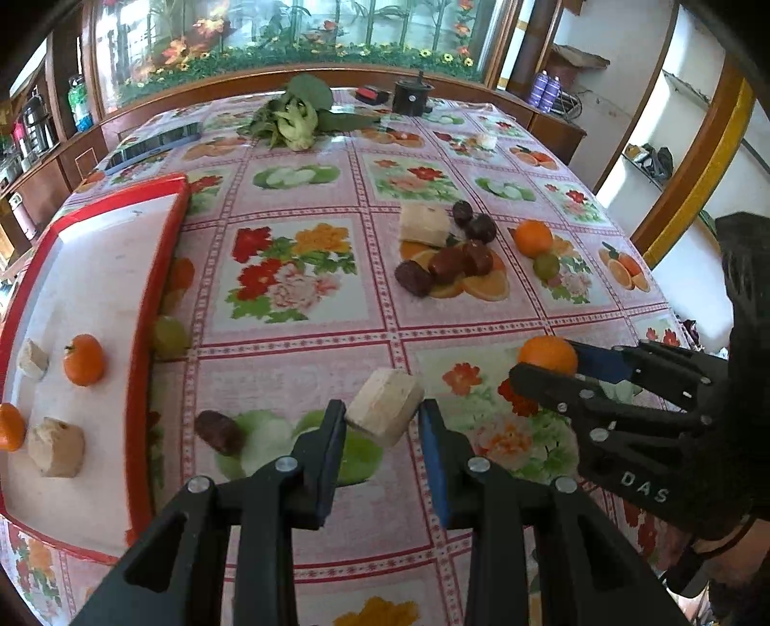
The beige cut fruit chunk seen at (389, 398) width?
=> roughly 22 mm
